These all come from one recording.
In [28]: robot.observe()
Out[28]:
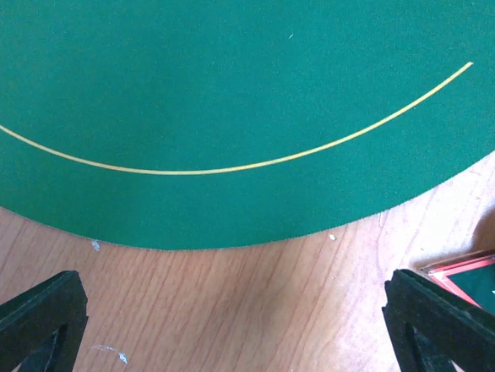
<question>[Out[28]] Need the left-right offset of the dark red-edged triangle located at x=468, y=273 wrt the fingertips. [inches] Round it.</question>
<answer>right 4 inches</answer>
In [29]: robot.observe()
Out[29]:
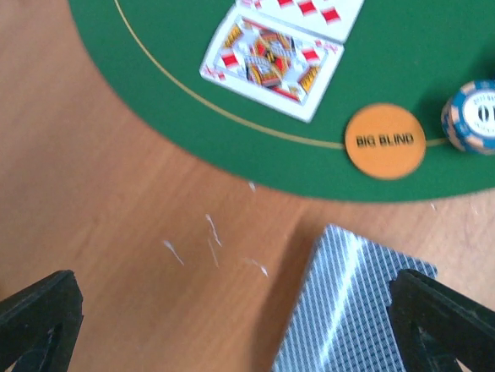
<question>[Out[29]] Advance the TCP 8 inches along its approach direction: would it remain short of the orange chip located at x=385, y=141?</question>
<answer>nope</answer>
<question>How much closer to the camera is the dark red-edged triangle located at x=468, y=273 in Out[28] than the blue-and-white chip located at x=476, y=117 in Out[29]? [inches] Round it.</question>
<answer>2 inches</answer>
